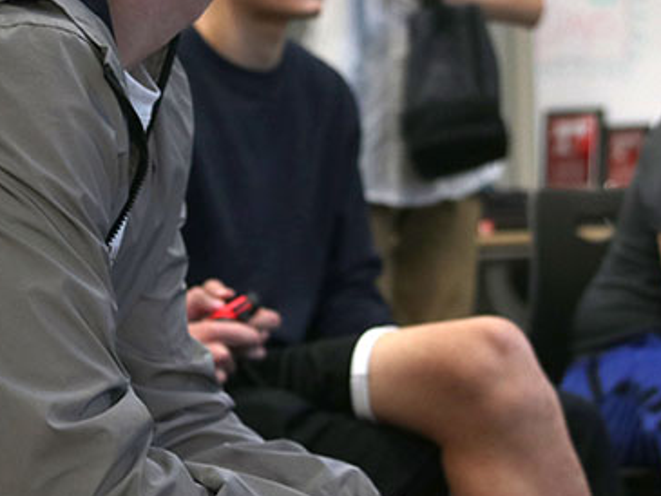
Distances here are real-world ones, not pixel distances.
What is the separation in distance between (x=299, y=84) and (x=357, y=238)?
0.69ft

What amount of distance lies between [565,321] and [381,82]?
0.54 m

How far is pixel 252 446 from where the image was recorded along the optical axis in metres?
1.50

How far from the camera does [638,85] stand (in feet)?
17.9

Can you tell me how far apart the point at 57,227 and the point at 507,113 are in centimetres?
464

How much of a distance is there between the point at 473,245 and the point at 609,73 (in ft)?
8.19

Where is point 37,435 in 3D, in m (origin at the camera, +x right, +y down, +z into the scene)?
(-0.18, 0.11, 1.07)

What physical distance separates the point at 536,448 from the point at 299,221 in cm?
53

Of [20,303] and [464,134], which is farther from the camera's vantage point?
[464,134]

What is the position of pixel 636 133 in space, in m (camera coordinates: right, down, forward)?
(0.91, -0.35, 5.33)

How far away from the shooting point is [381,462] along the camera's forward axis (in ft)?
6.06

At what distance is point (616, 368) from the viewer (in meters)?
2.66

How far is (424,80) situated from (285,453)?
1713 mm

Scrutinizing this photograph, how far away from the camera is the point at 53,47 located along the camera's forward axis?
112cm

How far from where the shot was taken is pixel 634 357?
2.65 metres

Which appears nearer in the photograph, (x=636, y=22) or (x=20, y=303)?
(x=20, y=303)

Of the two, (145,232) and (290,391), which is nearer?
(145,232)

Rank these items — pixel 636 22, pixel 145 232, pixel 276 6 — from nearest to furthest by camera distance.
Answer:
pixel 145 232 < pixel 276 6 < pixel 636 22

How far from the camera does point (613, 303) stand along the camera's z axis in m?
2.73

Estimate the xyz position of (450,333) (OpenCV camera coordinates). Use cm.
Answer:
(12, 9, 178)

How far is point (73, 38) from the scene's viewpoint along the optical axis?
1135 millimetres

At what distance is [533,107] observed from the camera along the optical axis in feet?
18.5

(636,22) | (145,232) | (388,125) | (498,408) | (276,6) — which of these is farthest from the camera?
(636,22)
